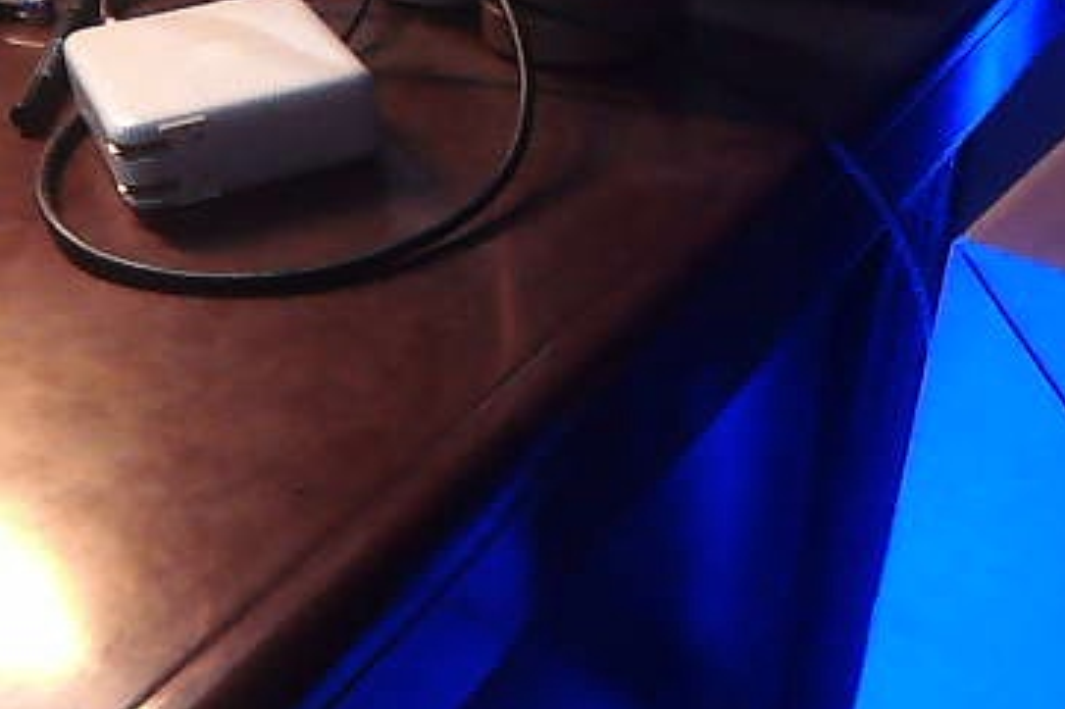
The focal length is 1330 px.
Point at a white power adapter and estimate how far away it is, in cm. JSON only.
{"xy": [228, 95], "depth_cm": 38.8}
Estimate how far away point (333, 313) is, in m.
0.35
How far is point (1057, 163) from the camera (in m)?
0.33
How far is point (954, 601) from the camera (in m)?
0.35
